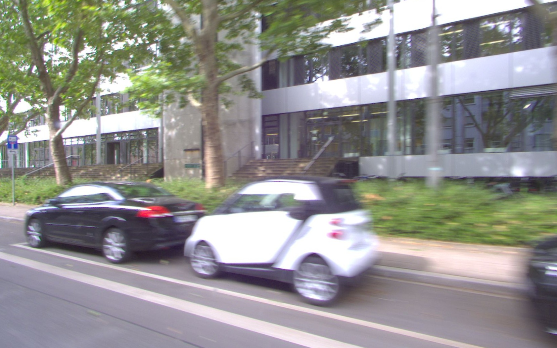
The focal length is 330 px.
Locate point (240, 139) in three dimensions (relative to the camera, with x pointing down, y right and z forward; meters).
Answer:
(-1.97, -2.25, 19.49)

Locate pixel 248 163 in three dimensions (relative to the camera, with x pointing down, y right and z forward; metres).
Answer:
(-0.57, -1.74, 19.12)

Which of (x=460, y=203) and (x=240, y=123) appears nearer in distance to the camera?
(x=460, y=203)

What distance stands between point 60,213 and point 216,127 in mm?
4962

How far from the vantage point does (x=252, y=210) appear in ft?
17.0

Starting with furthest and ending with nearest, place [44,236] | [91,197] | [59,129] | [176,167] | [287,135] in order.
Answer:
[287,135] → [176,167] → [59,129] → [44,236] → [91,197]

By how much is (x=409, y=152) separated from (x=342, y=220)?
17.6 m

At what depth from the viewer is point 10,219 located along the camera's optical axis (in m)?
11.5

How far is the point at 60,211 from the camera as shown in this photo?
654cm

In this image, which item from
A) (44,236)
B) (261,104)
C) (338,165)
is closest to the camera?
(44,236)

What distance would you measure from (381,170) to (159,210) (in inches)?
649

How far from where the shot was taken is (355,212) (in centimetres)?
440

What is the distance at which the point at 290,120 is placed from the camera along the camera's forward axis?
83.8 feet

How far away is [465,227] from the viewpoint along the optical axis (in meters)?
6.70

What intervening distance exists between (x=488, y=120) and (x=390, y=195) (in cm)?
2114

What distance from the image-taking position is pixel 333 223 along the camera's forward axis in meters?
4.02

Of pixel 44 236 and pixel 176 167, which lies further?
pixel 176 167

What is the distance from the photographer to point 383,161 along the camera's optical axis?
19799 millimetres

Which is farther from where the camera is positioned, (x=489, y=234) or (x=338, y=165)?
(x=338, y=165)

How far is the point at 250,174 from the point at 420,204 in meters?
11.2

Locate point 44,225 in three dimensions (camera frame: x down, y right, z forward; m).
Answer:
(1.03, -4.89, 6.67)

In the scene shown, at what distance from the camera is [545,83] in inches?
641

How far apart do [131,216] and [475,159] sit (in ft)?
57.8
